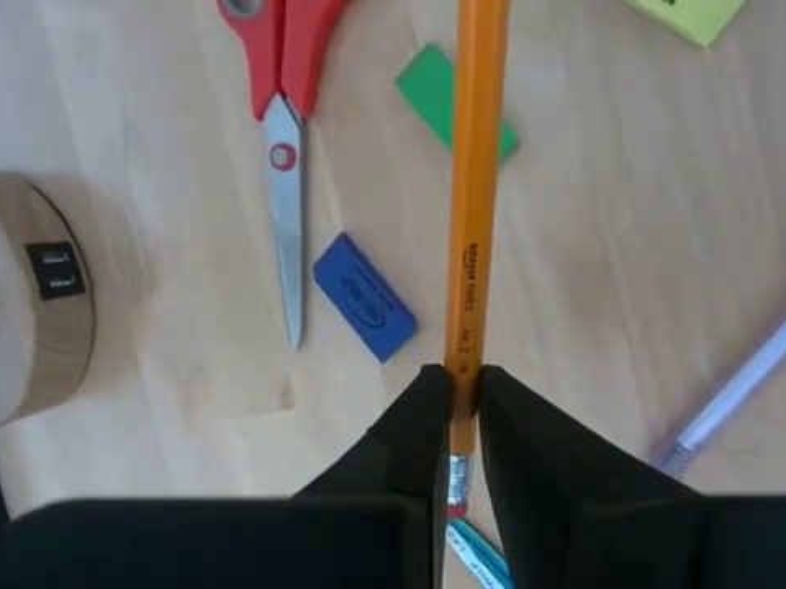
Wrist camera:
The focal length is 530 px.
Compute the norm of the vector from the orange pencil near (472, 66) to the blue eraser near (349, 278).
133 millimetres
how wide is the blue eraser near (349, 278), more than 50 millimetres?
no
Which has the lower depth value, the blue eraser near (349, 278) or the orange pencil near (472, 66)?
the orange pencil
